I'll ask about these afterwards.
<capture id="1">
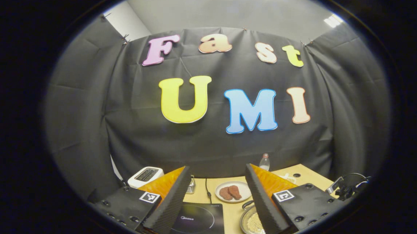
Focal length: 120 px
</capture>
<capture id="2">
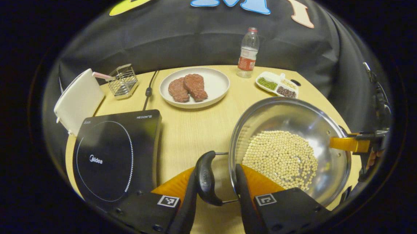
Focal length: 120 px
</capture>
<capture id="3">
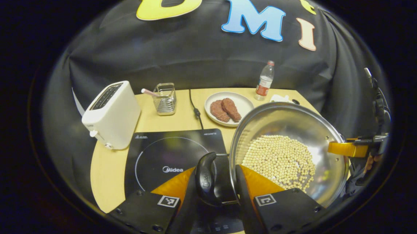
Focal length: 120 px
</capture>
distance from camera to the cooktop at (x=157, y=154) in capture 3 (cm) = 29.0
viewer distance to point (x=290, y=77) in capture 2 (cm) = 43.6
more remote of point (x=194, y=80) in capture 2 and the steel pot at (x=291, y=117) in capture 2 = point (x=194, y=80) in capture 2
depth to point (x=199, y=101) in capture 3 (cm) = 54.8
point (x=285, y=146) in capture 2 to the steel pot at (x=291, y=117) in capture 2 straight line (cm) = 7.6
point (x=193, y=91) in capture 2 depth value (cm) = 31.9
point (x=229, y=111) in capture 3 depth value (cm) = 46.8
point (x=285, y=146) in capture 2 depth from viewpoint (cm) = 20.8
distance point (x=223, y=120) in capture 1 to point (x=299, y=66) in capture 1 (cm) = 96.8
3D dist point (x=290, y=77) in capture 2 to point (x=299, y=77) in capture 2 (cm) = 9.9
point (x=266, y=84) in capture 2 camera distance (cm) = 35.8
